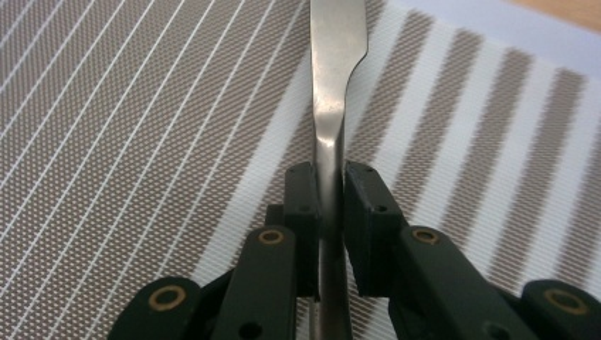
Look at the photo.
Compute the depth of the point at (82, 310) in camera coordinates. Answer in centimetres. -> 11.5
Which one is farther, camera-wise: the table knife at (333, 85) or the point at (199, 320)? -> table knife at (333, 85)
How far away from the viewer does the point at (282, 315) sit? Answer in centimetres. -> 4.9
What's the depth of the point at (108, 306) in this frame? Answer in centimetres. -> 11.5
